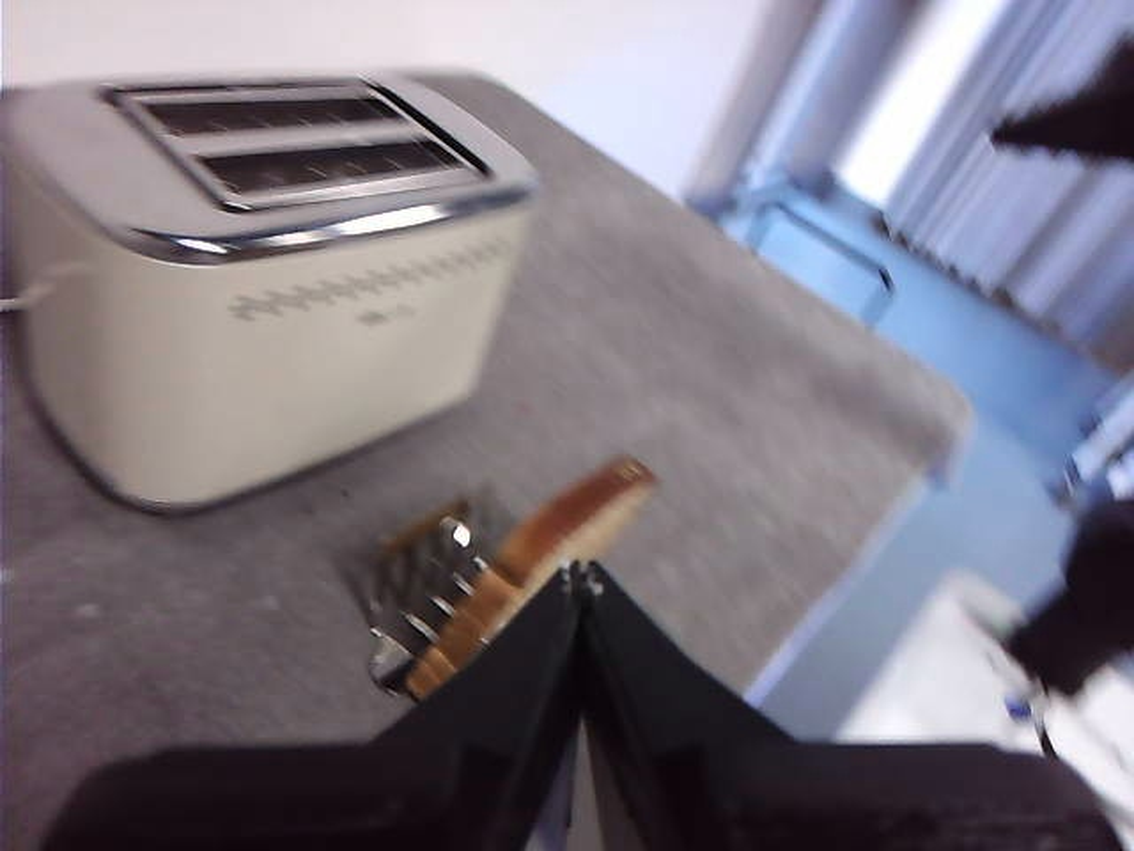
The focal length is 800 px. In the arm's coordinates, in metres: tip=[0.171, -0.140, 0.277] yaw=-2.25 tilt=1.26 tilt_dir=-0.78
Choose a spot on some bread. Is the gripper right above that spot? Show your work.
Bread: pixel (559, 529)
Going straight down, the gripper lands: below the image
Gap right in the image ≈ 0.029 m
Gap up in the image ≈ 0.136 m
Image right, in the arm's axes = (cos(yaw), sin(yaw)) = (cos(-2.25), sin(-2.25)) = (-0.628, -0.778)
Image up, in the arm's axes = (-sin(yaw), cos(yaw)) = (0.778, -0.628)
Move = gap right · image right + gap up · image up = 0.029 · (-0.628, -0.778) + 0.136 · (0.778, -0.628) = (0.088, -0.108) m
Goal = tip + move = (0.171, -0.140) + (0.088, -0.108) = (0.259, -0.248) m
Distance to move = √(0.088² + (-0.108)²) = 0.139 m
Lined up (within 0.02 m)? 0.139 ≥ 0.02, so no
